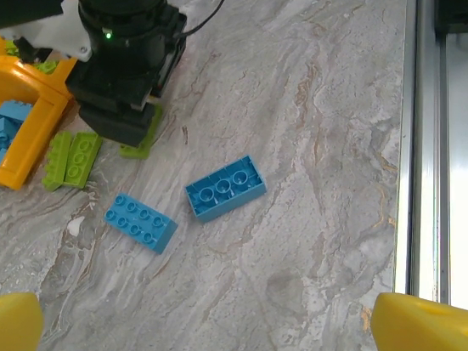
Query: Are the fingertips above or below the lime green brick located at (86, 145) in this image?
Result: Below
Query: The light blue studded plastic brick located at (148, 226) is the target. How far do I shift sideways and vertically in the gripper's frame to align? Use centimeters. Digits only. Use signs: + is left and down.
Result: 5.0, 9.0
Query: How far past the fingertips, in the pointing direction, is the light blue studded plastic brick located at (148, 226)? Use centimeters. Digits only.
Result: 18.6
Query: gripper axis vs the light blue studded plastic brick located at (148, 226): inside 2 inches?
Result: No
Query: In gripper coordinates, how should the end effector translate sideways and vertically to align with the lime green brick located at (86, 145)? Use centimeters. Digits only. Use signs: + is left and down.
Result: 13.3, 4.8
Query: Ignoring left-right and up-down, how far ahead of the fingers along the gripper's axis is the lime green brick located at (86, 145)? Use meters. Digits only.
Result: 0.286
